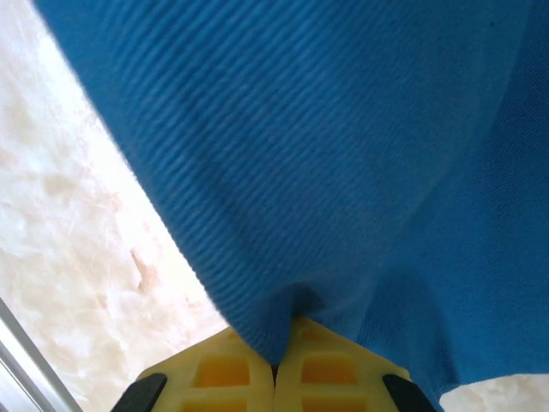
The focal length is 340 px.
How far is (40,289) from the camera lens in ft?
0.620

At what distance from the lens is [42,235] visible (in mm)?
177

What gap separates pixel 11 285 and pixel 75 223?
2.29 inches

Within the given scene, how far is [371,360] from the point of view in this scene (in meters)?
0.069

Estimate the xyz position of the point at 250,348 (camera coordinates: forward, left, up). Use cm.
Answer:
(7.3, 0.5, -3.0)

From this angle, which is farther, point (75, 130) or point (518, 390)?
point (518, 390)

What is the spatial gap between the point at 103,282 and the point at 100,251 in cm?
2.0

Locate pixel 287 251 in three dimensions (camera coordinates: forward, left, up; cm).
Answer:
(6.4, -0.3, -0.8)

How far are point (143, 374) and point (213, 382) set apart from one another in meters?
0.015

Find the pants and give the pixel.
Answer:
(343, 154)

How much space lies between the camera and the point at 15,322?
0.197m

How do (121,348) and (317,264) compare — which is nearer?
(317,264)

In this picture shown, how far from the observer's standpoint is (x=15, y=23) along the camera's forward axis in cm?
14.2

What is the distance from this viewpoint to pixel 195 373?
6.6 centimetres

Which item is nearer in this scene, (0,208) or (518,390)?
(0,208)

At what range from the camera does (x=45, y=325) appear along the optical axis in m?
0.198

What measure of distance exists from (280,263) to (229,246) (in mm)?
11

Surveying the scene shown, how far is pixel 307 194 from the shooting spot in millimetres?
61
